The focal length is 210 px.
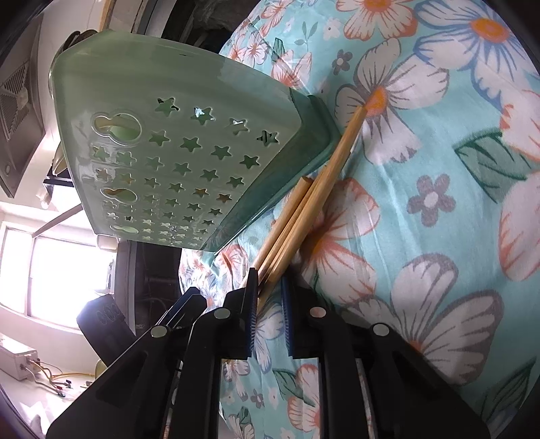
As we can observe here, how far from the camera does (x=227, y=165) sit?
0.353ft

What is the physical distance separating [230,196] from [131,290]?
1151mm

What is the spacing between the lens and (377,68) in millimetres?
66

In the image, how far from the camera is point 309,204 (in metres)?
0.09

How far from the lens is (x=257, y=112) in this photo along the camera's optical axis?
0.263 ft

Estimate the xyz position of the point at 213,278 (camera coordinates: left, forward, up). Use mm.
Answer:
(59, 217, -60)

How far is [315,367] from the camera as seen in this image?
85mm

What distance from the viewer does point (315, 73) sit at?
0.11 meters

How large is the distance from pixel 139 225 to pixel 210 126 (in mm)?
121

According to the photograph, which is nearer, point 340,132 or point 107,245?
point 340,132

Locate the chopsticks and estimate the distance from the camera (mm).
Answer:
(300, 216), 98 mm

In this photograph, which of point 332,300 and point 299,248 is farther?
point 299,248

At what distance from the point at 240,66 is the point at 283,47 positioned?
0.282ft

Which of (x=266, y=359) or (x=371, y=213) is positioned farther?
(x=266, y=359)

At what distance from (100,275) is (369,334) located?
1.92 m

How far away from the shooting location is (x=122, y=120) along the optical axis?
68 mm

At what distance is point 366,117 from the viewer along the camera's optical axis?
0.07 meters

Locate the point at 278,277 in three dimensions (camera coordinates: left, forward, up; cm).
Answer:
(-0.6, 10.9, -2.9)
